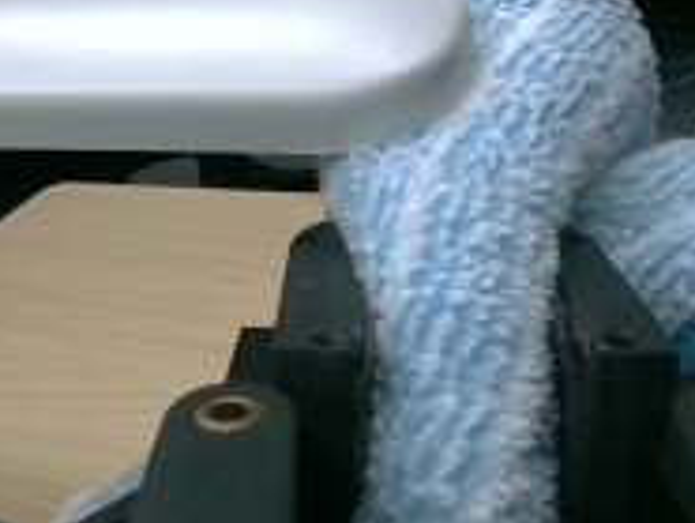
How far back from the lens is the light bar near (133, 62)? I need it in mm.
92 mm or so.

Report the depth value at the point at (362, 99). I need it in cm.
The point at (362, 99) sits about 8.5 cm away.

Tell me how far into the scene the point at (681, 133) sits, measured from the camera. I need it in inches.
About 69.0 in from the camera.

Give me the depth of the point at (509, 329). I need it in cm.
I'd say 7.9 cm.

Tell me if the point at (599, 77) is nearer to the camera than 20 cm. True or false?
true

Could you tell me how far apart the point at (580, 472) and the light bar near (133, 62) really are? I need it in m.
Roughly 0.064 m in a straight line.

